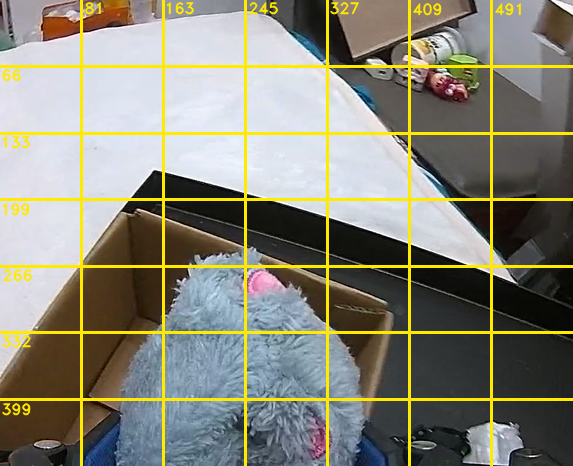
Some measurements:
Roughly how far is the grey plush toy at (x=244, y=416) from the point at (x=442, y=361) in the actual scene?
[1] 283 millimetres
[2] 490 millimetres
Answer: 1
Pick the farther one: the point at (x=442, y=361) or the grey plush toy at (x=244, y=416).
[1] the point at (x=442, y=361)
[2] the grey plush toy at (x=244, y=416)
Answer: 1
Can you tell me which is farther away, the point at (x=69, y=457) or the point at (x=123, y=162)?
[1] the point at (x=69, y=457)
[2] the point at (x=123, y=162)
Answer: 2
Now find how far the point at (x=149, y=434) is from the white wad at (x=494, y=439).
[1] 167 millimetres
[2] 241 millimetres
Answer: 2
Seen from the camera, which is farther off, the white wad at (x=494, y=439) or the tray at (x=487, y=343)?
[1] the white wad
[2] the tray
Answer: 2
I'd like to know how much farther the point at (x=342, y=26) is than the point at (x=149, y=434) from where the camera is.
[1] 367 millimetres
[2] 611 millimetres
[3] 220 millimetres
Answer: 2
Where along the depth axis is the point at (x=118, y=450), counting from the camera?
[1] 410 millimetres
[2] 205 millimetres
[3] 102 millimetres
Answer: 3
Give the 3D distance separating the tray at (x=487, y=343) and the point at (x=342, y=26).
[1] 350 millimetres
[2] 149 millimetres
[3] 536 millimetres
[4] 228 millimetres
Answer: 3
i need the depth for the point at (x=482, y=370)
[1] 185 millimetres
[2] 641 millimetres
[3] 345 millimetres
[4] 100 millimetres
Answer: 3
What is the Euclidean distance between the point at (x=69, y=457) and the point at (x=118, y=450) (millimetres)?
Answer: 16 millimetres
